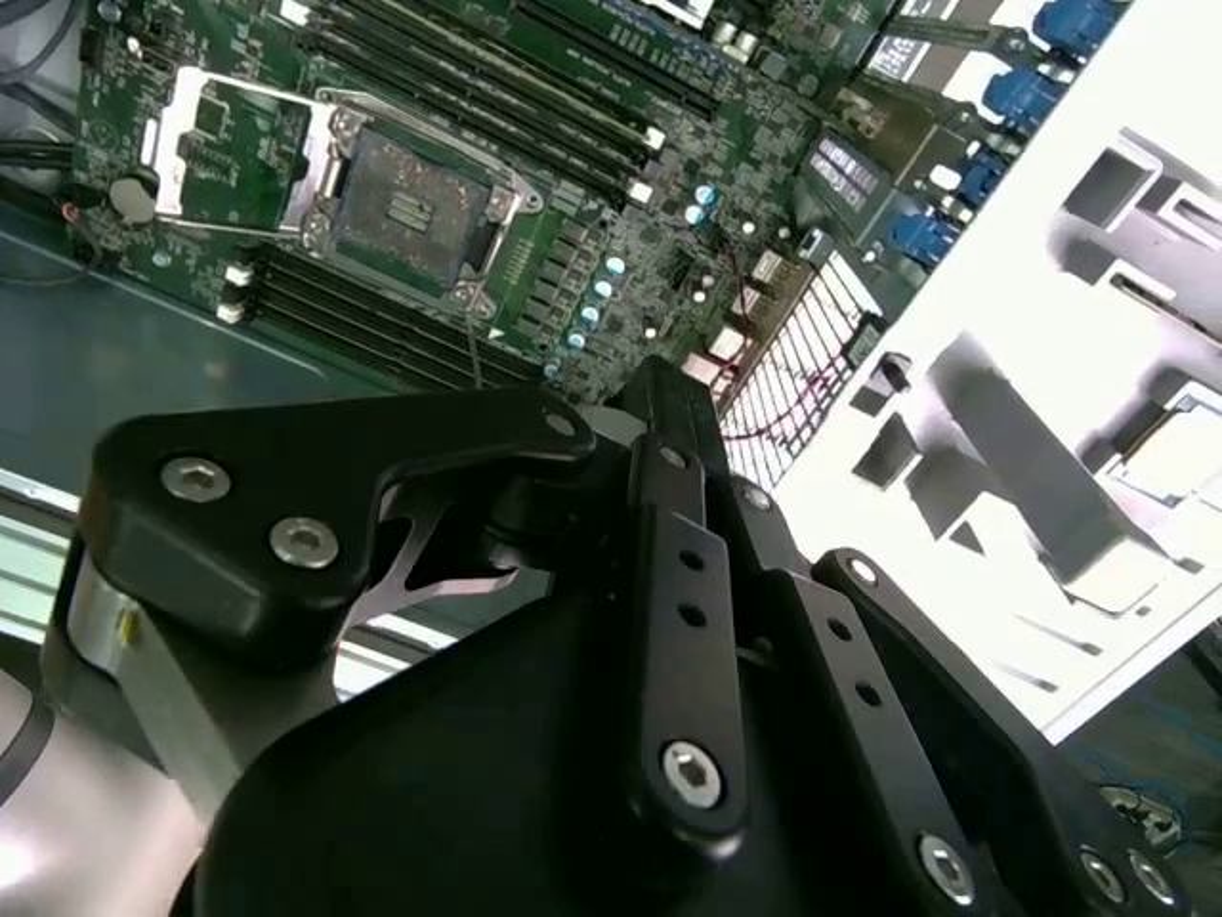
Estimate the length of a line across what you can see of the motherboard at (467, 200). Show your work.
Physical span: about 31.4 cm
Edges: (100, 200), (799, 200)
Apparent span = 799 - 100 = 699 px
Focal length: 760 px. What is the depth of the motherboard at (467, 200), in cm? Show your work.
Depth = focal length * physical span / apparent span = 760 * 31.4 / 699 = 34.1 cm
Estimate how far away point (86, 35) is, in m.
0.302
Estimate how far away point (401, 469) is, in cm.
9.1
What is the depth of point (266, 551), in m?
0.072
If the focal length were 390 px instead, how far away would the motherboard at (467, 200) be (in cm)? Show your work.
Depth = focal length * physical span / apparent span = 390 * 31.4 / 699 = 17.5 cm
